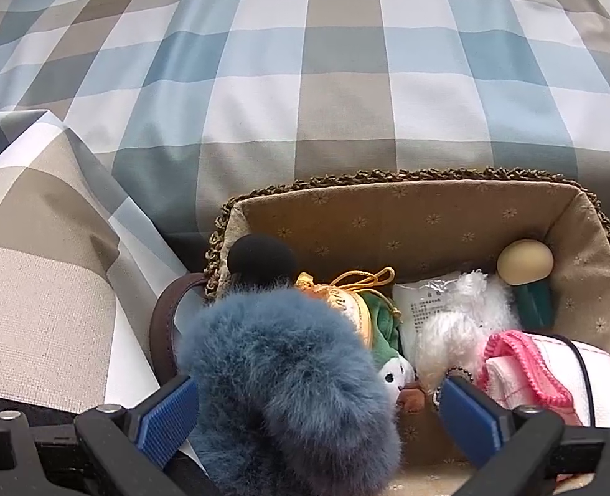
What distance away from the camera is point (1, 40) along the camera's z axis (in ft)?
1.362

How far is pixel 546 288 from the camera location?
0.275 meters

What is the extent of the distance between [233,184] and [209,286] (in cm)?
7.4

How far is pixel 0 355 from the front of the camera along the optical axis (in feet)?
0.385

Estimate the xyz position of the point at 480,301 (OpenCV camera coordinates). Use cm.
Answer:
(10.2, 3.0, 25.6)

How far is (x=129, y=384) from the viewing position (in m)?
0.139

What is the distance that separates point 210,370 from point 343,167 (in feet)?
0.522

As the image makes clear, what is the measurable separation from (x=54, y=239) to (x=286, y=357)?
4.05 inches

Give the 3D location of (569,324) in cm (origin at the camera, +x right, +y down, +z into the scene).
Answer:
(16.9, 4.7, 26.1)

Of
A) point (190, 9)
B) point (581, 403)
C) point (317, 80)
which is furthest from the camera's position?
point (190, 9)

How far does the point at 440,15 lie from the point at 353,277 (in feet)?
0.780

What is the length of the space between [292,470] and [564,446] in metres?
0.108

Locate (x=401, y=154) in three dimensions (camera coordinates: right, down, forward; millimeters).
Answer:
(59, -58, 282)

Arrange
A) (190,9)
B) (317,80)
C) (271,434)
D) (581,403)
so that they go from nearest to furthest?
(271,434)
(581,403)
(317,80)
(190,9)

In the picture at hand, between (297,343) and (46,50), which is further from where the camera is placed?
(46,50)

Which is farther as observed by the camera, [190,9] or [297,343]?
[190,9]

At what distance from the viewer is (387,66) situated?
0.318 metres

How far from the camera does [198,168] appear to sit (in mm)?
292

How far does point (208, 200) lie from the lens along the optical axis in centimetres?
28.8

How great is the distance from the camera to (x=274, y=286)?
235 mm

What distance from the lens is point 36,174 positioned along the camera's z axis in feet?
0.639

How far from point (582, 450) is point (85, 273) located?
16.9 centimetres

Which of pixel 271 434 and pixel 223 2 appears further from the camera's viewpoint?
pixel 223 2
